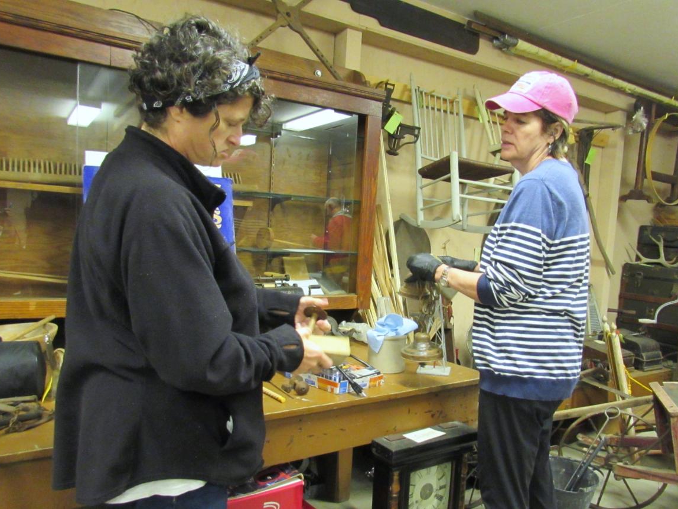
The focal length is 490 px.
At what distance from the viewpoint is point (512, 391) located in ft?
4.47

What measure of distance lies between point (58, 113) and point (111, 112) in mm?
182

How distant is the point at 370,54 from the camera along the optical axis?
273 cm

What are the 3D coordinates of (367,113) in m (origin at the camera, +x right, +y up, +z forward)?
(0.13, 0.62, 2.15)

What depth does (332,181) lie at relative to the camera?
2395 mm

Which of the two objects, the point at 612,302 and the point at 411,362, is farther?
the point at 612,302

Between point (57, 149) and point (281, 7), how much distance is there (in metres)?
1.12

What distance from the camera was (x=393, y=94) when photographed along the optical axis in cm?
277

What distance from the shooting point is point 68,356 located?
0.81 metres

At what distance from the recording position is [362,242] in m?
2.21

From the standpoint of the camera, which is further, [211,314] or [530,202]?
[530,202]

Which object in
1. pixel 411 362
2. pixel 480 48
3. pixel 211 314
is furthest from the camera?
pixel 480 48

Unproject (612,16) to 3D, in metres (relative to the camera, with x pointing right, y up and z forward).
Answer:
(1.56, 1.36, 2.79)

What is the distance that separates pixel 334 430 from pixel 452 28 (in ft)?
7.70

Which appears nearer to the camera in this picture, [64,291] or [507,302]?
[507,302]

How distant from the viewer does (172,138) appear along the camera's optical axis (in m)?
0.82

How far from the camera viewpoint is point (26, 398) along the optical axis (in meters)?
1.33

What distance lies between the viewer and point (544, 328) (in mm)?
1356

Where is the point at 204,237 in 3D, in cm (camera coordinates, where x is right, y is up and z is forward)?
(-21, 3, 77)

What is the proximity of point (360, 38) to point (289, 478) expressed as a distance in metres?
2.09

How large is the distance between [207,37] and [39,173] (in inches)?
47.5

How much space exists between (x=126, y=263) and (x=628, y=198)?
13.9 feet

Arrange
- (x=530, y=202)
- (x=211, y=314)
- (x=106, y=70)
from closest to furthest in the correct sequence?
(x=211, y=314)
(x=530, y=202)
(x=106, y=70)
